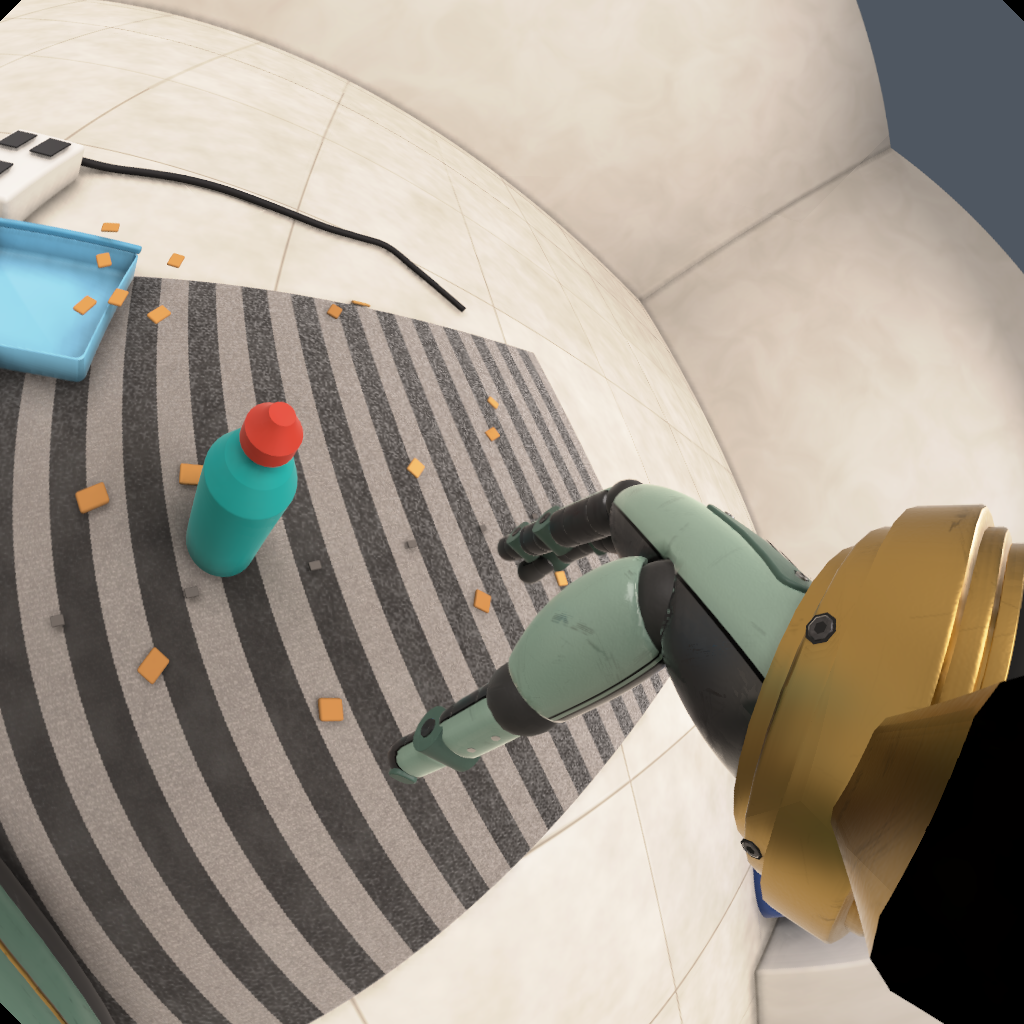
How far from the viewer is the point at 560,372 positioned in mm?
1024

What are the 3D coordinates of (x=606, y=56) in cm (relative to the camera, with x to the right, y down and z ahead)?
(47.0, -226.5, 121.4)

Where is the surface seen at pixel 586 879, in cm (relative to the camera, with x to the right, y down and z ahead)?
(9.9, 48.6, 41.3)

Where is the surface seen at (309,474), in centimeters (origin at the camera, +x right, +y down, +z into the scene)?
(-20.7, -3.8, 40.2)

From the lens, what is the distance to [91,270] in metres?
0.251

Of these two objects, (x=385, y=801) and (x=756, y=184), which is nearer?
(x=385, y=801)

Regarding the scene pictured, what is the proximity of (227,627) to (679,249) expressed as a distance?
3360 millimetres

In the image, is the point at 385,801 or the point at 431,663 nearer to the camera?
the point at 385,801

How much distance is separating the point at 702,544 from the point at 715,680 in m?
0.027

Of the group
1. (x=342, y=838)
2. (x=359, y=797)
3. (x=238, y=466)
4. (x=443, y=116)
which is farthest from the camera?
(x=443, y=116)

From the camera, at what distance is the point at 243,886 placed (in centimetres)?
18.6

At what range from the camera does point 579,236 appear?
2.364 meters

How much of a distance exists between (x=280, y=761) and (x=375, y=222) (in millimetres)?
934

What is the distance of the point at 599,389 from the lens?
46.62 inches

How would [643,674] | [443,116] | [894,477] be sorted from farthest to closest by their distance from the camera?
[894,477] > [443,116] > [643,674]

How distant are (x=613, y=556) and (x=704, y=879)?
0.721 metres

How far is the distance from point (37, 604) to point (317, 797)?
0.885ft

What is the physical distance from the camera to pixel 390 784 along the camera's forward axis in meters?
0.320

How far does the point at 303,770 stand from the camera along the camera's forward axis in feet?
0.898

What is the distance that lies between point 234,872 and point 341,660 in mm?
215

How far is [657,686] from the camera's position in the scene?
0.711 meters

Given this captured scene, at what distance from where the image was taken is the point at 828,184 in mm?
1885
